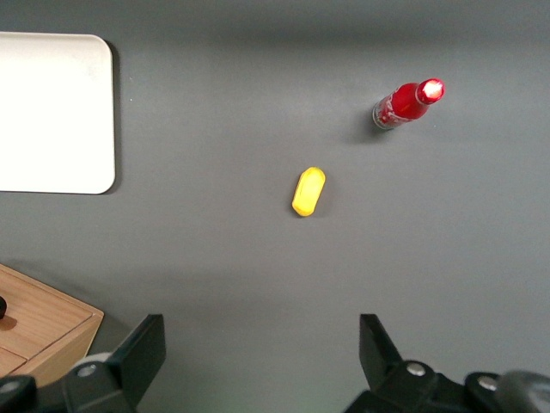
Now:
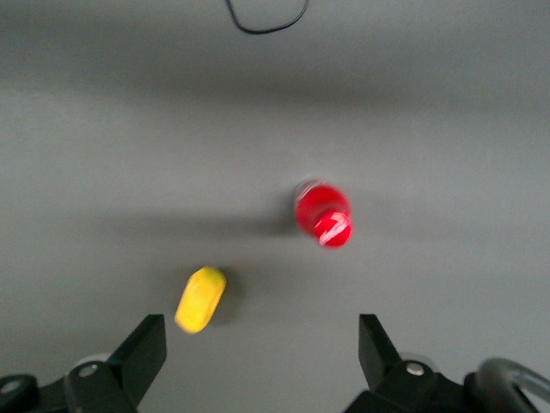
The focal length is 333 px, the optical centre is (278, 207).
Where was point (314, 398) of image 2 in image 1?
[394, 270]
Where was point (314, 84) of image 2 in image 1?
[385, 30]
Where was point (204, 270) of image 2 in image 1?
[311, 169]
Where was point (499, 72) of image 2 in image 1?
[517, 13]
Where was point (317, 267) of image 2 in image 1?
[392, 165]
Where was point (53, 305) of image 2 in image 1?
[196, 206]
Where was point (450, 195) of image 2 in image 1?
[486, 106]
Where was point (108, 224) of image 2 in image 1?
[238, 141]
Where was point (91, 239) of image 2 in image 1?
[225, 153]
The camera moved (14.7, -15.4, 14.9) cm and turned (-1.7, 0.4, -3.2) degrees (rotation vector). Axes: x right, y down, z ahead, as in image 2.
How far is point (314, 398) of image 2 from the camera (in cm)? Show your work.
Match in image 1: (394, 270)
Lens distortion: small
Corrected for the turn = (394, 270) rotated by (1.7, -0.4, 3.2) degrees = (387, 266)
Parallax in y = 266 − 398 = -132 px
Pixels from centre = 266 − 207 = 59 px
Depth = (focal length × move down − pixels from centre × move ahead) / parallax = (333 × (-15.4) − 59 × 14.9) / (-132) = (-5128.2 − 879.1) / (-132) = -6007.3 / (-132) = 45.5 cm
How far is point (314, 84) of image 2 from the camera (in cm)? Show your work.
Match in image 1: (385, 30)
Lens distortion: small
Corrected for the turn = (385, 30) rotated by (1.7, -0.4, 3.2) degrees = (394, 24)
Parallax in x = 394 − 314 = 80 px
Pixels from centre = 394 − 278 = 116 px
Depth = (focal length × move right − pixels from centre × move ahead) / parallax = (333 × 14.7 − 116 × 14.9) / 80 = (4895.1 − 1728.4) / 80 = 3166.7 / 80 = 39.6 cm
